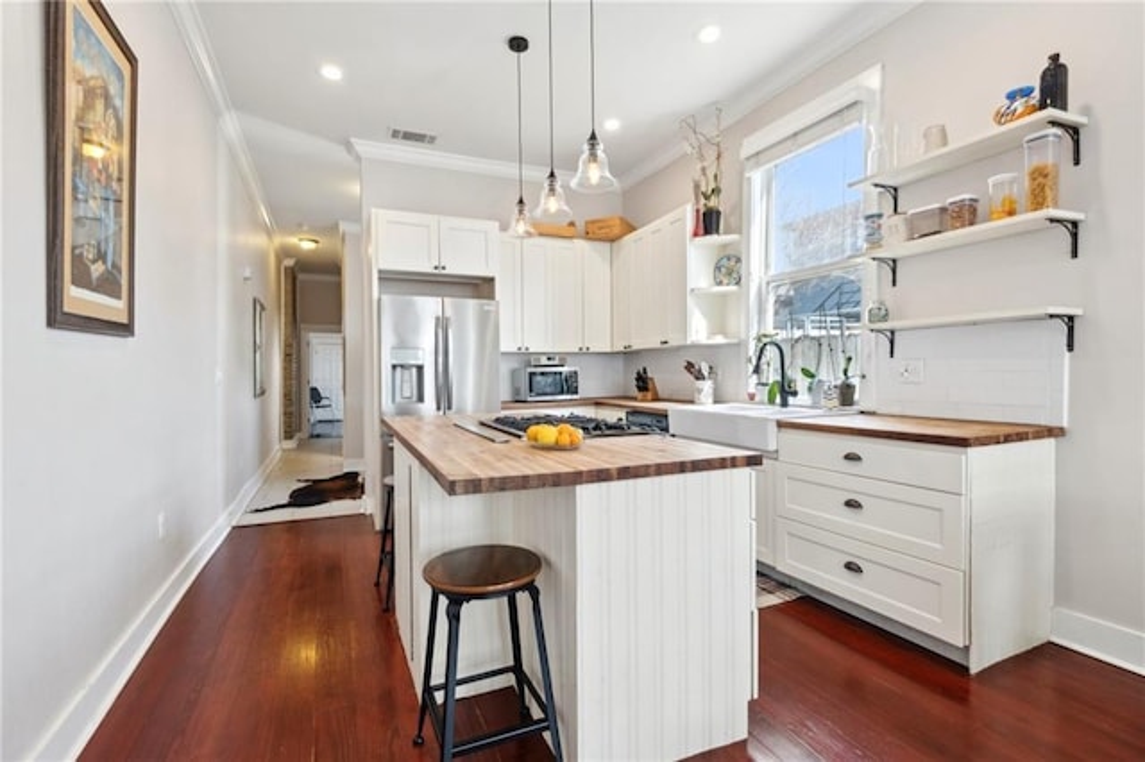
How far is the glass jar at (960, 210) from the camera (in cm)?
241.6
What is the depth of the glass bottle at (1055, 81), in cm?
212.1
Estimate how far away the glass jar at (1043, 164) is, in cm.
212.7
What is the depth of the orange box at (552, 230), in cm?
478.3
